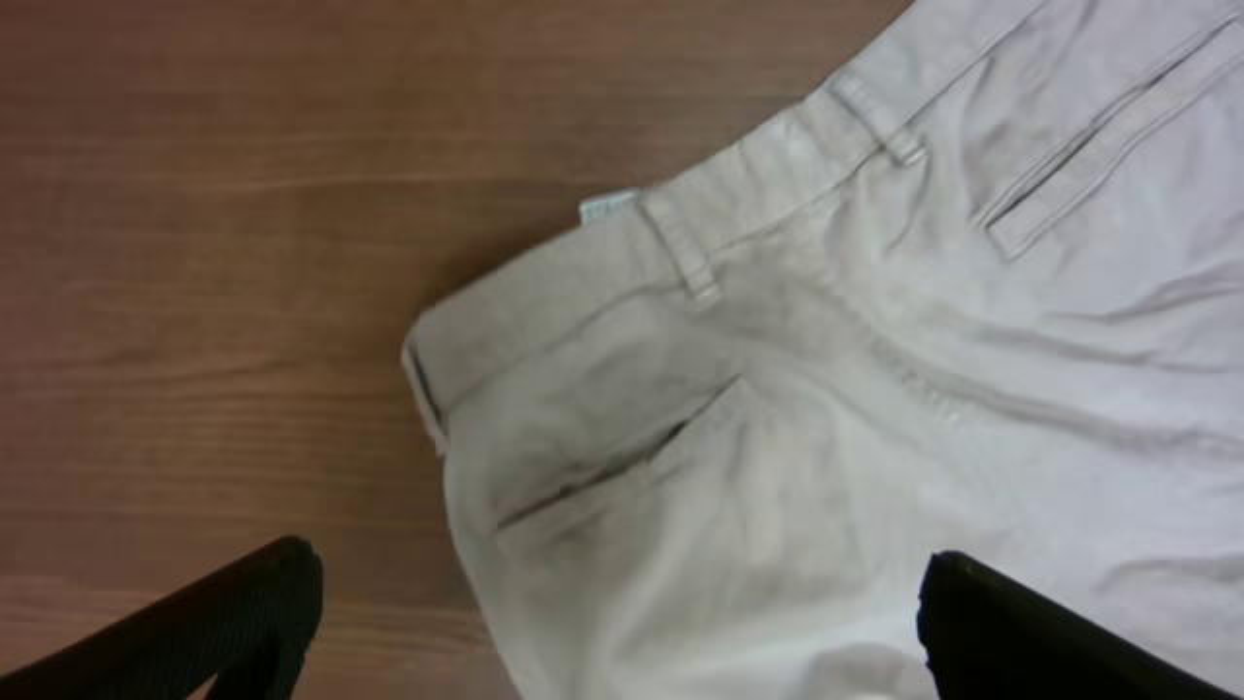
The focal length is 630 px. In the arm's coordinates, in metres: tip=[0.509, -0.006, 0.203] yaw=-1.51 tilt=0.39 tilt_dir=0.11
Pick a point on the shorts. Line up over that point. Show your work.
Shorts: at (869, 358)
Spot straight below the gripper: (630, 395)
Error right in the picture ~ 0.113 m
Error up in the picture ~ 0.019 m
Picture right, in the arm's axes = (cos(yaw), sin(yaw)) = (cos(-1.51), sin(-1.51)) = (0.061, -0.998)
Picture up, in the arm's axes = (-sin(yaw), cos(yaw)) = (0.998, 0.061)
Move = error right * picture right + error up * picture up = 0.113 * (0.061, -0.998) + 0.019 * (0.998, 0.061) = (0.026, -0.112) m
New position = tip + move = (0.509, -0.006) + (0.026, -0.112) = (0.535, -0.118) m
Length of the move = sqrt(0.026**2 + (-0.112)**2) = 0.115 m
Lined up already (within 0.02 m)? 0.115 >= 0.02, so no
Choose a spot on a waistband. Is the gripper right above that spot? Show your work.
Waistband: at (646, 249)
Spot straight below the gripper: (630, 395)
Error right in the picture ~ 0.007 m
Error up in the picture ~ 0.069 m
Picture right, in the arm's axes = (cos(yaw), sin(yaw)) = (cos(-1.51), sin(-1.51)) = (0.061, -0.998)
Picture up, in the arm's axes = (-sin(yaw), cos(yaw)) = (0.998, 0.061)
Move = error right * picture right + error up * picture up = 0.007 * (0.061, -0.998) + 0.069 * (0.998, 0.061) = (0.069, -0.003) m
New position = tip + move = (0.509, -0.006) + (0.069, -0.003) = (0.578, -0.009) m
Length of the move = sqrt(0.069**2 + (-0.003)**2) = 0.069 m
Lined up (within 0.02 m)? 0.069 >= 0.02, so no
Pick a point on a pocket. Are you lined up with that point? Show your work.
Pocket: at (1070, 174)
Spot straight below the gripper: (630, 395)
Error right in the picture ~ 0.201 m
Error up in the picture ~ 0.106 m
Picture right, in the arm's axes = (cos(yaw), sin(yaw)) = (cos(-1.51), sin(-1.51)) = (0.061, -0.998)
Picture up, in the arm's axes = (-sin(yaw), cos(yaw)) = (0.998, 0.061)
Move = error right * picture right + error up * picture up = 0.201 * (0.061, -0.998) + 0.106 * (0.998, 0.061) = (0.118, -0.194) m
New position = tip + move = (0.509, -0.006) + (0.118, -0.194) = (0.627, -0.200) m
Length of the move = sqrt(0.118**2 + (-0.194)**2) = 0.227 m
Lined up (within 0.02 m)? 0.227 >= 0.02, so no
